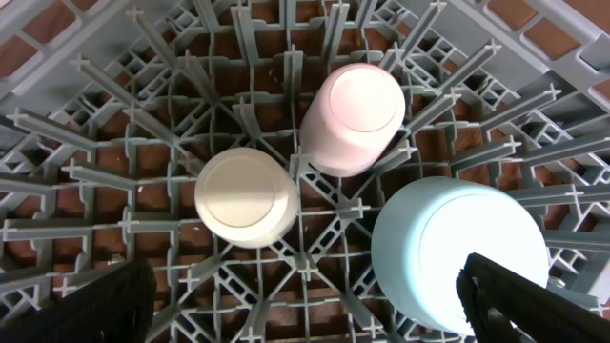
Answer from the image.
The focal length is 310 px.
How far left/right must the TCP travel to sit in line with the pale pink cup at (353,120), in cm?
3.2 to the right
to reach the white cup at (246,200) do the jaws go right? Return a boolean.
False
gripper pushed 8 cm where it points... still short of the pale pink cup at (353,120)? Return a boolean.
True
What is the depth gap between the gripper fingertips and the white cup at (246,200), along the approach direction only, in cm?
9.1
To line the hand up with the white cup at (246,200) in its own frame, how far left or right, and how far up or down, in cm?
3.4 to the left, 2.3 down
